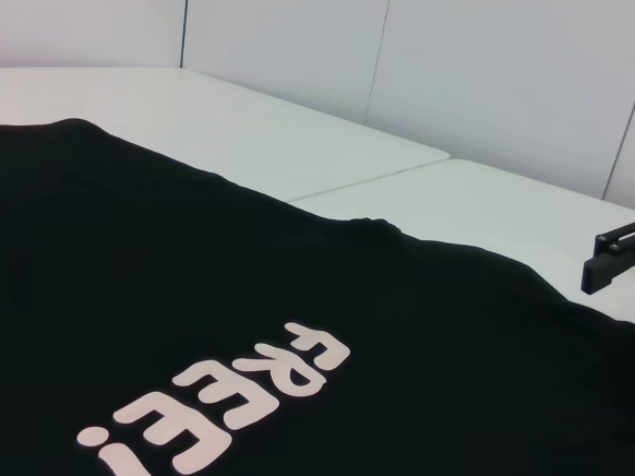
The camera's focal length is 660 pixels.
> Distance of the shirt seen at 191,273 from the lens (metres)? Answer in JSON.
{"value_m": 0.457}
> Compare point 405,227 with point 219,42: which one is closer to the camera? Answer in JSON.
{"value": "point 405,227"}
> For this photo, is point 367,421 or point 352,22 closer to the camera? Answer in JSON.
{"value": "point 367,421"}
> Of the two, point 39,68 and point 398,313, which is closest to the camera? Answer in JSON.
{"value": "point 398,313"}
> Measure point 219,42 to the shirt seen at 191,273, straight line. Report lengths in metres. Answer in JSON.
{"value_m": 0.759}
> How far is point 367,421 located from point 405,227 (metres)? Answer in JSON.
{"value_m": 0.315}
